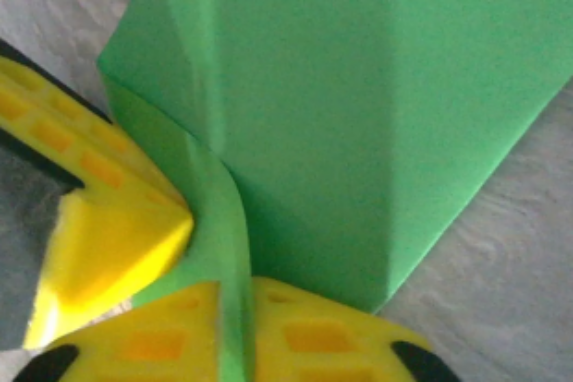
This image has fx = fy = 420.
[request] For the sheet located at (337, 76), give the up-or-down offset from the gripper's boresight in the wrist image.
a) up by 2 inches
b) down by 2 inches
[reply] a
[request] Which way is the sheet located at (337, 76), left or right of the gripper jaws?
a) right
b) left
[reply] a
